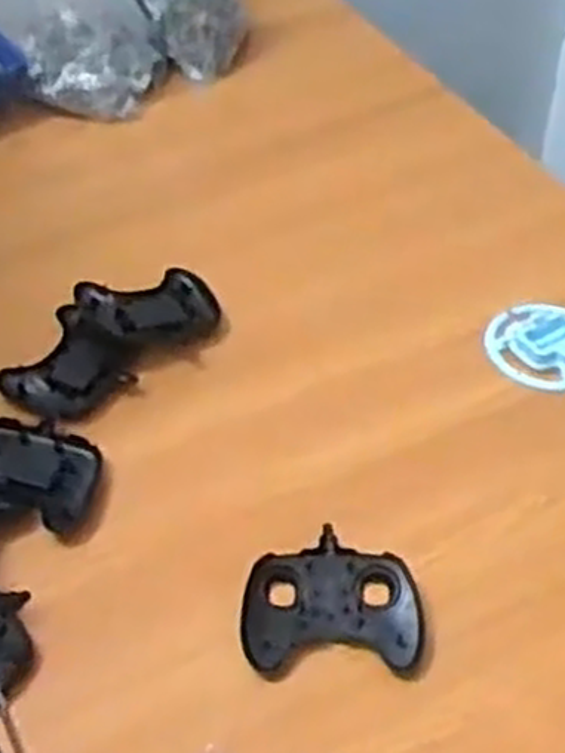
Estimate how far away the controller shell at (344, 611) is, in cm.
79.1
